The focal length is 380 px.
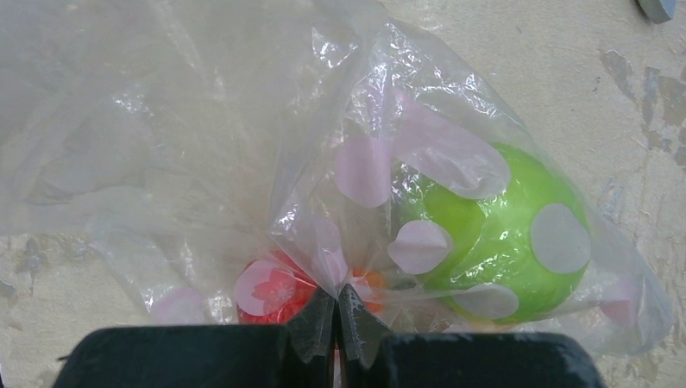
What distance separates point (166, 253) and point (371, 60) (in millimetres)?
148

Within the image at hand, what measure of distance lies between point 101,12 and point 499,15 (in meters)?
0.217

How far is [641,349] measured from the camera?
0.223m

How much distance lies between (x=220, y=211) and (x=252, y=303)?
53 mm

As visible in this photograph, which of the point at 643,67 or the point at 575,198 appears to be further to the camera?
the point at 643,67

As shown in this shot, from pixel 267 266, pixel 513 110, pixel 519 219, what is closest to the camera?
pixel 519 219

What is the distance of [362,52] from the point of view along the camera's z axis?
18.7cm

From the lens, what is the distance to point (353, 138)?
151mm

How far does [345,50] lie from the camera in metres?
0.192

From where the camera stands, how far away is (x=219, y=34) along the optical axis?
20.1 cm

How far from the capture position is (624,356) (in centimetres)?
22.4

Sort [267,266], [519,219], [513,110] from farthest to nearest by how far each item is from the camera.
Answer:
[513,110]
[267,266]
[519,219]

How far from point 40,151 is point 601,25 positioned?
0.321 meters

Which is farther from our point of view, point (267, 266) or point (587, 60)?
point (587, 60)

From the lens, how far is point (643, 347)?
0.222 m

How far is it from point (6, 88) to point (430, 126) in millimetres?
219

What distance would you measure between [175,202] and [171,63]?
0.245ft

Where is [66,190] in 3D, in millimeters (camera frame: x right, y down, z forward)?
(-148, -2, 199)

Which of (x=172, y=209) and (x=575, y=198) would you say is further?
(x=172, y=209)

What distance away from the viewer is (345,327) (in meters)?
0.092

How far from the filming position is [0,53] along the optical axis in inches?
7.63

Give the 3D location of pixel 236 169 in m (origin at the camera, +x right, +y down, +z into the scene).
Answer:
(-0.058, -0.013, 0.203)

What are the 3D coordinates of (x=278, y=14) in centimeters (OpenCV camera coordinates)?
(-3.5, -9.7, 20.2)
